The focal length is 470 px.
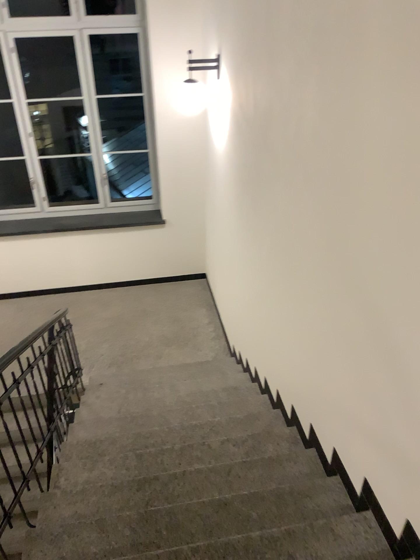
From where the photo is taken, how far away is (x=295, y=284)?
9.20 ft

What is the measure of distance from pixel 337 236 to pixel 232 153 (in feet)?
7.20

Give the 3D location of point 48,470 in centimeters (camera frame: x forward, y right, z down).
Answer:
(268, -93, 113)

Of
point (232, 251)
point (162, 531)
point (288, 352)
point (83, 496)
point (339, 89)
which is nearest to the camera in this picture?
point (339, 89)

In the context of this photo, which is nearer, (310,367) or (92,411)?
(310,367)

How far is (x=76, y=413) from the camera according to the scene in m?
3.71

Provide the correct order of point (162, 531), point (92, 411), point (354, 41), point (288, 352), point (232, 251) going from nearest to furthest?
point (354, 41), point (162, 531), point (288, 352), point (92, 411), point (232, 251)

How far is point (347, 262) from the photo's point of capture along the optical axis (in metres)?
2.06

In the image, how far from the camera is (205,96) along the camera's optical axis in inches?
175

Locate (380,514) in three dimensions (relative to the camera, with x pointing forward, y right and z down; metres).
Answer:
(1.97, 0.72, 1.01)

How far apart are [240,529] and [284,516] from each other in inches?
8.3

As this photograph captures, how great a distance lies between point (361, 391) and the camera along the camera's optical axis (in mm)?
2066

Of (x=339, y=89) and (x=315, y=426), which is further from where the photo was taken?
(x=315, y=426)

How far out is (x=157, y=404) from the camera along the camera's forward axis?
3.77 metres

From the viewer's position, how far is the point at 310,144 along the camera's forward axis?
2.33m

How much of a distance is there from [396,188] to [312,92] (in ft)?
2.80

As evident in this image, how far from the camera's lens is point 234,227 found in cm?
428

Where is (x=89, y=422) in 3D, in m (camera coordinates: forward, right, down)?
(3.50, -0.90, 1.12)

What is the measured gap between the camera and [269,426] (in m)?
3.14

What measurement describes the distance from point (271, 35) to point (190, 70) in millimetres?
1851

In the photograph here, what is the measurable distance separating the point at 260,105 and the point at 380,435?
7.07 ft

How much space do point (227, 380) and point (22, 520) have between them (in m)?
2.19

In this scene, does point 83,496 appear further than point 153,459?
No
